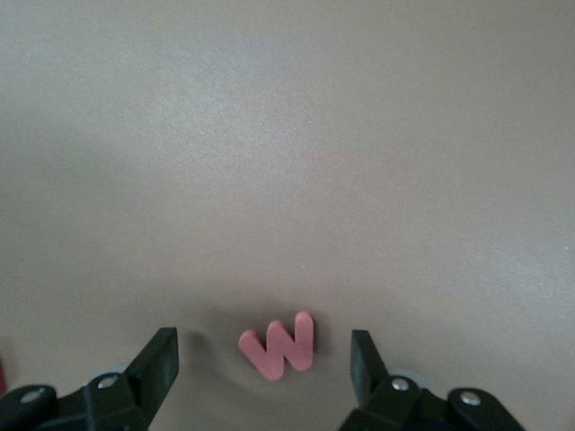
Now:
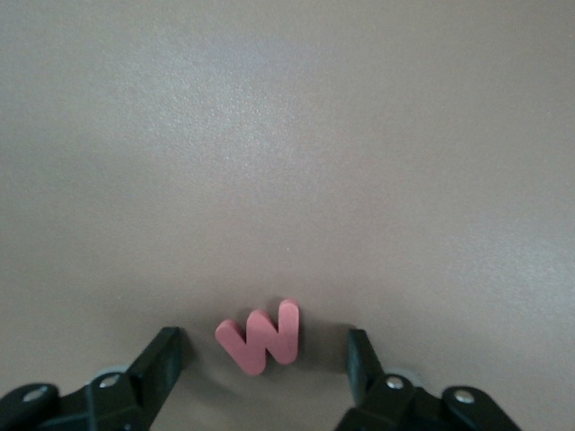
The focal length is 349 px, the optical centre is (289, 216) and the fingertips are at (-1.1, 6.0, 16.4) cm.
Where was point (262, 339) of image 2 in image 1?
[280, 348]
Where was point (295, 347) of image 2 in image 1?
[310, 355]
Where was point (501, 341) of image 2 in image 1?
[497, 349]
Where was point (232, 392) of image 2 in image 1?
[253, 395]
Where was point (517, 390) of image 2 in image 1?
[512, 393]
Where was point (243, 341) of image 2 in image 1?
[264, 350]
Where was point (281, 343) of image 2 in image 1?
[298, 351]
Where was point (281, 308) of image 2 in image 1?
[297, 320]
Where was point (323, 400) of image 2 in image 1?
[335, 402]
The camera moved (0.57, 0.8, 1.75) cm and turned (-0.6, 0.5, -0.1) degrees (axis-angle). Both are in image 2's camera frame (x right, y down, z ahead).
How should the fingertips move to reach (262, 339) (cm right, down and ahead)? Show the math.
Match in image 1: (280, 348)
Lens distortion: small
Without the rotation = (280, 348) rotated by (0.6, -0.5, 0.1) degrees = (277, 344)
Disparity in x = 277 − 262 = 15 px
Pixels from centre = 277 − 289 = -12 px
Depth = (focal length × move right − pixels from centre × move ahead) / disparity = (349 × 0.57 − (-12) × 1.75) / 15 = (198.93 − (-21)) / 15 = 219.93 / 15 = 14.7 cm
Right of the camera = (x − centre x) × depth / focal length = (262 − 289) × 14.7 / 349 = -1.1 cm
Down from the camera = (y − centre y) × depth / focal length = (339 − 216) × 14.7 / 349 = 5.2 cm
From the fingertips = (right, down, depth) − fingertips = (-1.1, 5.2, 14.7) − (-1.1, 6.0, 16.4) = (0.0, -0.8, -1.7) cm
Between the fingers? yes
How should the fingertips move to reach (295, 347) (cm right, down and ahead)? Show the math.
Match in image 1: (310, 355)
Lens distortion: small
Without the rotation = (310, 355) rotated by (0.6, -0.5, 0.1) degrees = (307, 351)
Disparity in x = 307 − 295 = 12 px
Pixels from centre = 307 − 289 = 18 px
Depth = (focal length × move right − pixels from centre × move ahead) / disparity = (349 × 0.57 − 18 × 1.75) / 12 = (198.93 − 31.5) / 12 = 167.43 / 12 = 14.0 cm
Right of the camera = (x − centre x) × depth / focal length = (295 − 289) × 14.0 / 349 = 0.2 cm
Down from the camera = (y − centre y) × depth / focal length = (347 − 216) × 14.0 / 349 = 5.3 cm
From the fingertips = (right, down, depth) − fingertips = (0.2, 5.3, 14.0) − (-1.1, 6.0, 16.4) = (1.3, -0.7, -2.4) cm
Between the fingers? yes
